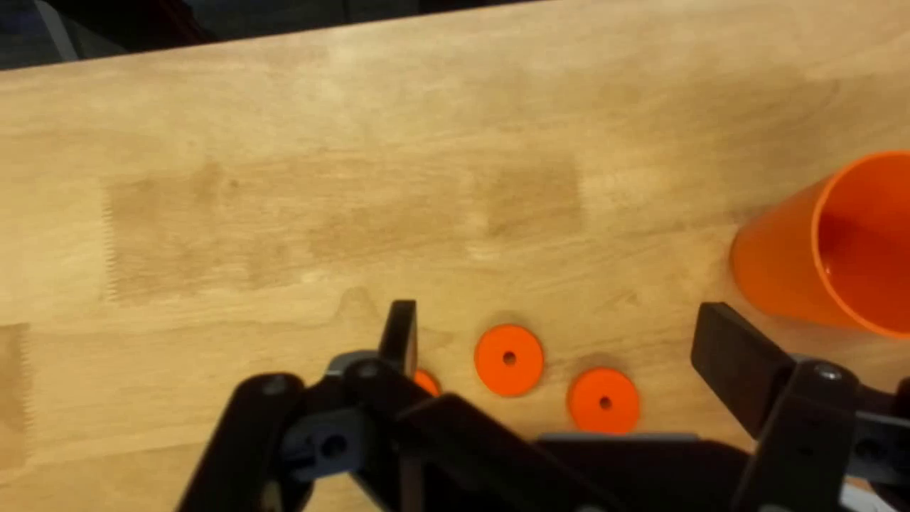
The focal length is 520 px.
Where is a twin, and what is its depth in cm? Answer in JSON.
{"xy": [604, 386], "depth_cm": 27.6}
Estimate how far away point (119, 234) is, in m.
0.30
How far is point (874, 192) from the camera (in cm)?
24.8
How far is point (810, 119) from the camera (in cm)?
30.5
